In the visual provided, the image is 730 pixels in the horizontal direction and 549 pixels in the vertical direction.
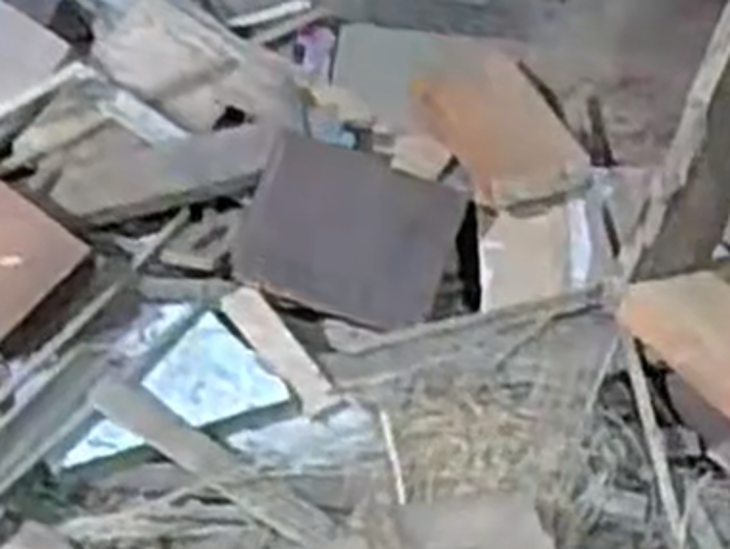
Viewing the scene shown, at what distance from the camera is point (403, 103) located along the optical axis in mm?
1327

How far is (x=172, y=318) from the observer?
1.18m

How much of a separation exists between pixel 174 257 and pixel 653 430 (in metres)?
0.39

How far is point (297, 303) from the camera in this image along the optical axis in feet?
3.96

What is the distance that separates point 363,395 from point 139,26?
16.54 inches

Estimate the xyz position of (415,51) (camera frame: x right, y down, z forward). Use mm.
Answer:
(45, -197, 1368)

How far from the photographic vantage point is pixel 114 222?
126.0 centimetres

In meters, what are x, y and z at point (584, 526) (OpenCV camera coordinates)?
(0.150, 0.172, 1.034)

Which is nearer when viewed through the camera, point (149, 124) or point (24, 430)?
point (24, 430)

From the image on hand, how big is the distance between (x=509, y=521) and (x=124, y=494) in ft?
0.98

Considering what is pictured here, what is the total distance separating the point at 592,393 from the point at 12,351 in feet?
1.41

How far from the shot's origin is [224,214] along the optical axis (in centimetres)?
127.2

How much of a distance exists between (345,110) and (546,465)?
0.35 metres

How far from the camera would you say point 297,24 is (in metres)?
1.40

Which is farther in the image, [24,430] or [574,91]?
[574,91]

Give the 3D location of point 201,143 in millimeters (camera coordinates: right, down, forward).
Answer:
(-137, -109, 1301)

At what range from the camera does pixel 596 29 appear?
1.39 metres

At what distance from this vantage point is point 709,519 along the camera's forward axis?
1.08 m

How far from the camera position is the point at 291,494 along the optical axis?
108.4cm

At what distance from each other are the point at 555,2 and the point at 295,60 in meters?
0.24

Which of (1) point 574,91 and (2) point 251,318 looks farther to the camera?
(1) point 574,91
